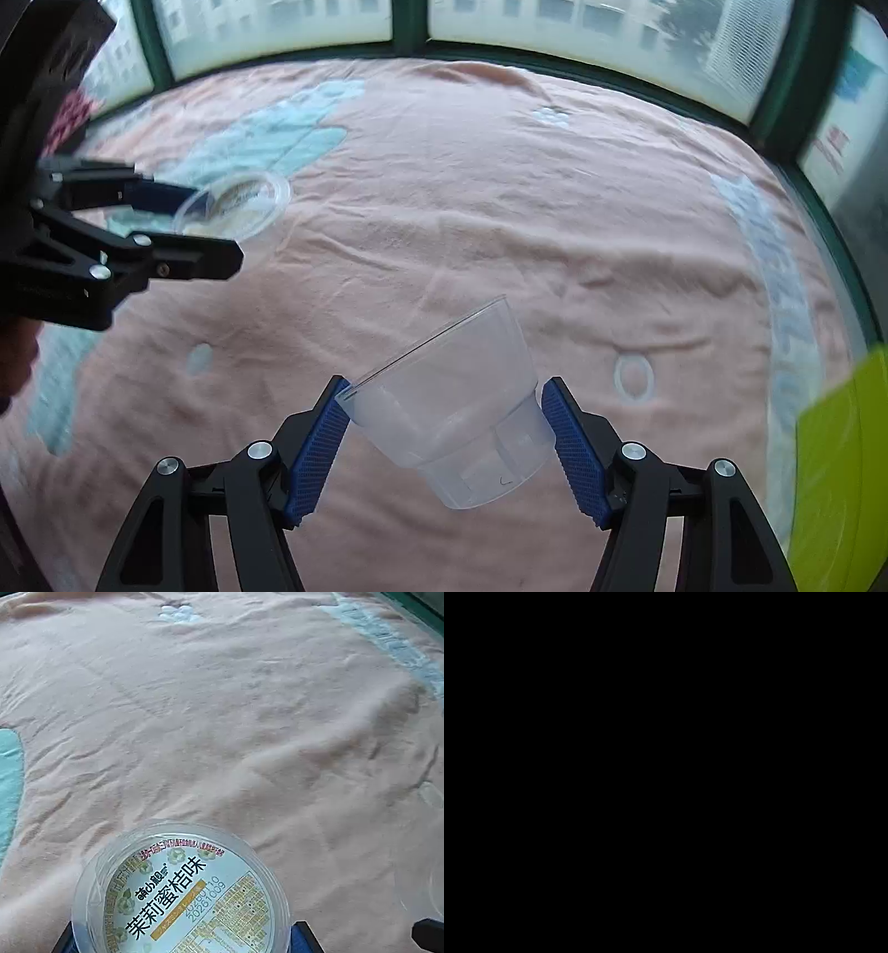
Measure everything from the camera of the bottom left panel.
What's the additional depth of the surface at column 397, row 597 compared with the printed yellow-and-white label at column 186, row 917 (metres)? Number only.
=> 0.451
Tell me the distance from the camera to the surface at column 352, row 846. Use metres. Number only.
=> 0.205
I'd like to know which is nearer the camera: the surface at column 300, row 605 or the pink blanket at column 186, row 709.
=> pink blanket at column 186, row 709
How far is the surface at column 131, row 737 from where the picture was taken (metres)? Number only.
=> 0.224
